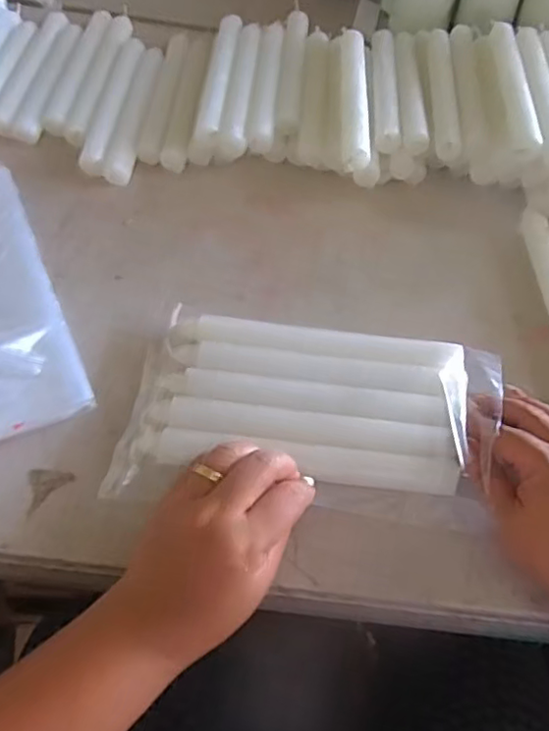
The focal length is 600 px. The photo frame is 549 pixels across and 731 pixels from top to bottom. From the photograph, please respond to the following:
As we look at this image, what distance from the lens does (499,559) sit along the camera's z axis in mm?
340

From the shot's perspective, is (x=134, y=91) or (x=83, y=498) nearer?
(x=83, y=498)

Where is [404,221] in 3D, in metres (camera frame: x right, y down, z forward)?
(0.115, -0.127, 0.518)

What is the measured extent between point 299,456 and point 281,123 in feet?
1.061

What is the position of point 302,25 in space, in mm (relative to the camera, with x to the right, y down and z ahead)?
(32, -370, 645)

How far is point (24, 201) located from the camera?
0.512 meters

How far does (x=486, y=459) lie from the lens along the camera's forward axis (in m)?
0.348

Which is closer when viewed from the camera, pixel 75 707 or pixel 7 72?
pixel 75 707

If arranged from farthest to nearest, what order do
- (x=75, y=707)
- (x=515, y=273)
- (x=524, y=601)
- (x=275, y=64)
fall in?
(x=275, y=64)
(x=515, y=273)
(x=524, y=601)
(x=75, y=707)

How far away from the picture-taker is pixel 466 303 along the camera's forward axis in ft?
1.514

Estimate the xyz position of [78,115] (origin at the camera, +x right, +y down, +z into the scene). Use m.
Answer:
(-0.181, -0.233, 0.568)

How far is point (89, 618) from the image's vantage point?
31.3cm

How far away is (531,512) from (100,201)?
0.415m

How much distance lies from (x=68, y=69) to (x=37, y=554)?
0.478 m

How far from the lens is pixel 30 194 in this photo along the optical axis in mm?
515

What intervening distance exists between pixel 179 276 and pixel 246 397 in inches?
5.36

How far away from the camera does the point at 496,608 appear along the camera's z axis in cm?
34.3

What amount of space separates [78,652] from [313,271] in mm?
310

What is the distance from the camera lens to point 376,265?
0.487 m

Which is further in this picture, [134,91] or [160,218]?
[134,91]

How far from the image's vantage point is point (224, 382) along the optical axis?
400 millimetres

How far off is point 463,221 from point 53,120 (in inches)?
15.12

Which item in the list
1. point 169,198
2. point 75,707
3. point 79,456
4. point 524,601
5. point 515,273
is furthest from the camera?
point 169,198
